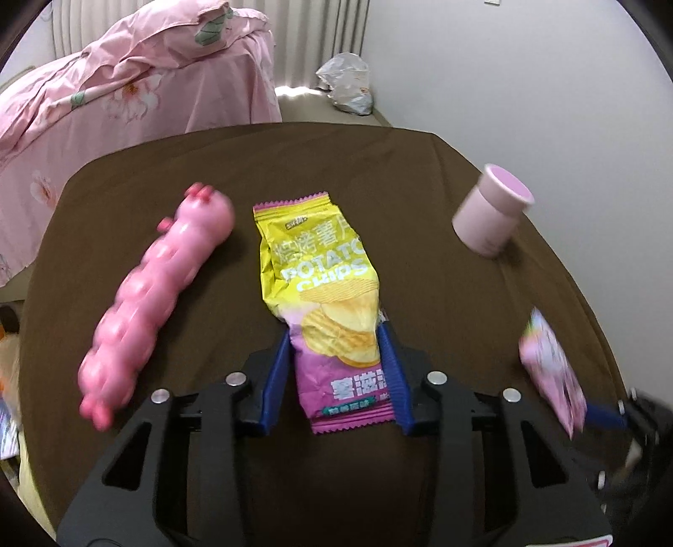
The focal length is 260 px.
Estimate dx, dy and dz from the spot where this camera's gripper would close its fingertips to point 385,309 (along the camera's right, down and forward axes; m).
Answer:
(0.031, -0.011, 0.018)

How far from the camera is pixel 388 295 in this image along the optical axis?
155 mm

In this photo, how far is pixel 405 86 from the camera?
109.7 cm

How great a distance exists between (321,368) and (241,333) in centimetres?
4.6

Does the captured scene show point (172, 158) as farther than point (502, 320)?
Yes

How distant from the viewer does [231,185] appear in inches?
7.54

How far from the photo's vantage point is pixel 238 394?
6.9cm

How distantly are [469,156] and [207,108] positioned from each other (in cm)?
90.0

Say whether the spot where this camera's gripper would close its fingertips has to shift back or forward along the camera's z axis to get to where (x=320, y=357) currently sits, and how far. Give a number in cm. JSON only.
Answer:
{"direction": "back", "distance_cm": 2.5}

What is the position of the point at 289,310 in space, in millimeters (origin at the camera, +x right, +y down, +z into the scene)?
(-20, 19, 117)

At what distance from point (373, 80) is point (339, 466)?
1.918m

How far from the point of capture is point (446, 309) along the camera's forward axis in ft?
0.511

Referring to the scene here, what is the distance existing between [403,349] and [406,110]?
55.67 inches

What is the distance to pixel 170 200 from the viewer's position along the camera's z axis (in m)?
0.170

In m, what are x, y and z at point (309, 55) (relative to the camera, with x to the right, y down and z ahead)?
(-0.186, -1.642, 1.480)

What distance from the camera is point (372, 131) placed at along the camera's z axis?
31.6 centimetres

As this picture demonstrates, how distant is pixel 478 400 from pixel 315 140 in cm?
28.0

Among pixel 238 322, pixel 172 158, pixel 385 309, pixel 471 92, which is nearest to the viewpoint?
pixel 238 322

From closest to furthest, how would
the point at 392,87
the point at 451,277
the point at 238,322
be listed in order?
the point at 238,322
the point at 451,277
the point at 392,87

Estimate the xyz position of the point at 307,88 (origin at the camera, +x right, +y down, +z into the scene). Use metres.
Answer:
(-0.211, -1.470, 1.725)

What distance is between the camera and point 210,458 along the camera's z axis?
0.144 ft

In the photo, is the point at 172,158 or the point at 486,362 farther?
the point at 172,158

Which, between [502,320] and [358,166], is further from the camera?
[358,166]

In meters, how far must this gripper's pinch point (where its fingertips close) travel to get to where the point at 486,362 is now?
0.100

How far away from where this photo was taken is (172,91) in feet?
0.810

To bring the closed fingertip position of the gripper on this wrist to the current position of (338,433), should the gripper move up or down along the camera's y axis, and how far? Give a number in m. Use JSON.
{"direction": "down", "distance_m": 0.041}

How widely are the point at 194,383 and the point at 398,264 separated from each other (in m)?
0.143
